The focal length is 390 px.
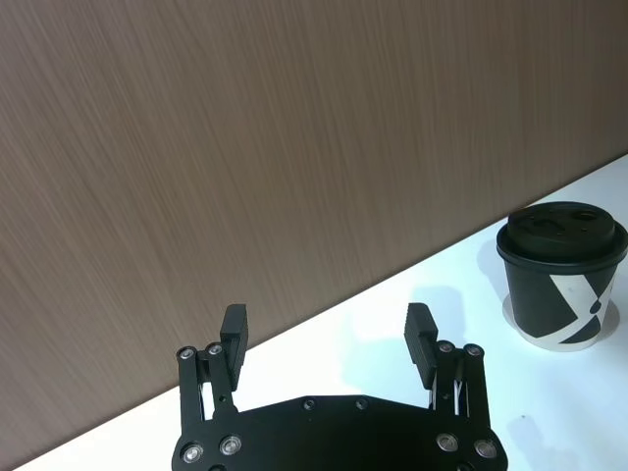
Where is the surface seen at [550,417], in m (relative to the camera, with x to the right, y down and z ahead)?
(0.173, 0.131, 0.278)

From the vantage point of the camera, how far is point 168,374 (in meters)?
0.401

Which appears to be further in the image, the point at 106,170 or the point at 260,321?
the point at 260,321

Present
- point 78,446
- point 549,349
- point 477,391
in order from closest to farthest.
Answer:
point 477,391 → point 549,349 → point 78,446

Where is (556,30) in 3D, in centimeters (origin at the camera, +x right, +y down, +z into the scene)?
(31.9, -27.0, 50.0)

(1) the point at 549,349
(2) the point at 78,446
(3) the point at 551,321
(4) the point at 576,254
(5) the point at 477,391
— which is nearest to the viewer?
(5) the point at 477,391

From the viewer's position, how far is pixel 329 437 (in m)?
0.115

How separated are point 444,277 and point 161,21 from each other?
38.7 cm

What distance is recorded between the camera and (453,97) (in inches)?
18.05

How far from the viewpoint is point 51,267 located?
327 millimetres

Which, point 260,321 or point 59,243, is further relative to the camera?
point 260,321

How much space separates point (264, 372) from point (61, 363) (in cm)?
18.8

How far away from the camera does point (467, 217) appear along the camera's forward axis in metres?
0.526

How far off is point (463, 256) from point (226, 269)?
295 millimetres

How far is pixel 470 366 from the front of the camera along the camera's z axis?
0.477 feet

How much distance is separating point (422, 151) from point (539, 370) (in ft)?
0.866

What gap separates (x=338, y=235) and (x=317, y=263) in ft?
0.132

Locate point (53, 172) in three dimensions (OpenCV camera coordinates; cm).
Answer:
(-20.9, -5.2, 30.7)

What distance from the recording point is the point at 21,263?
1.036 feet

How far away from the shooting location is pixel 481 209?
53.3 cm

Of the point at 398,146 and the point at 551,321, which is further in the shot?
the point at 398,146

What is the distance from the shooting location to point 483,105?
0.482m

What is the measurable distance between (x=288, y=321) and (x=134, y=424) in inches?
7.26
